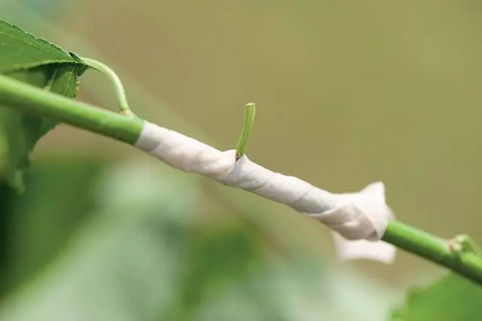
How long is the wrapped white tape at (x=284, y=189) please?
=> Roughly 65 mm.
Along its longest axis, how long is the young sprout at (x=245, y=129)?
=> 13 mm.
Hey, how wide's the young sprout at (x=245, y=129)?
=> Roughly 2 mm.
